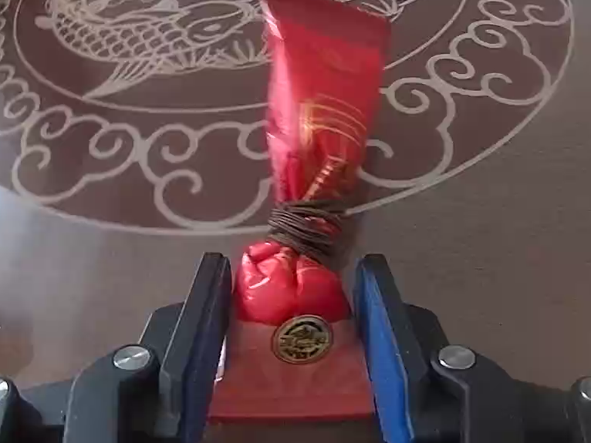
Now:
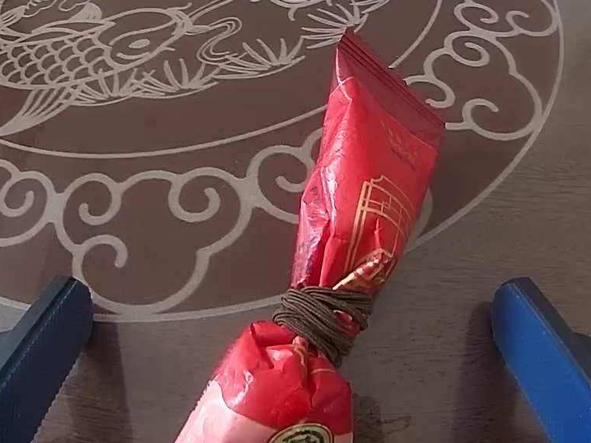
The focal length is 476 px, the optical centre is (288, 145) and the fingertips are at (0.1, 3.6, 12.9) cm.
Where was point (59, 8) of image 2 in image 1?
out of view
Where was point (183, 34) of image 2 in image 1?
[249, 20]
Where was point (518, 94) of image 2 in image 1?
[529, 70]
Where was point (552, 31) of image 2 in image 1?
[563, 21]
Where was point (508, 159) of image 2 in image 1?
[519, 119]
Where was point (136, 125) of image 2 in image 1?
[210, 88]
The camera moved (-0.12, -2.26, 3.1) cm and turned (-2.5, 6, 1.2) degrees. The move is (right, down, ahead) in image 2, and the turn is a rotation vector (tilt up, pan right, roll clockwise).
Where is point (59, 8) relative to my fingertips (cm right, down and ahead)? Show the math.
Same point in image 1: out of view, so can't triangulate
Depth by eye ≈ 18.3 cm
Right of the camera ≈ -10.0 cm
Down from the camera ≈ -6.0 cm
Offset = (right, down, depth) - fingertips = (-10.0, -6.0, 18.3) - (0.1, 3.6, 12.9) = (-10.1, -9.6, 5.4) cm
Is that point where the fingertips would close? no
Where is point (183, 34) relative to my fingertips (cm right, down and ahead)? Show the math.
Same point in image 1: (249, 20)
Lens distortion: small
Without the rotation = (249, 20) rotated by (2.5, -6, -1.2) degrees = (194, -3)
Parallax in y = -3 - 34 = -37 px
Pixels from centre = -3 - 145 = -148 px
Depth = (focal length × move down - pixels from centre × move ahead) / parallax = (476 × (-2.26) - (-148) × 3.1) / (-37) = (-1075.76 - (-458.8)) / (-37) = -616.96 / (-37) = 16.7 cm
Right of the camera ≈ -3.9 cm
Down from the camera ≈ -4.1 cm
Offset = (right, down, depth) - fingertips = (-3.9, -4.1, 16.7) - (0.1, 3.6, 12.9) = (-4.0, -7.7, 3.8) cm
Is that point where the fingertips would close? no
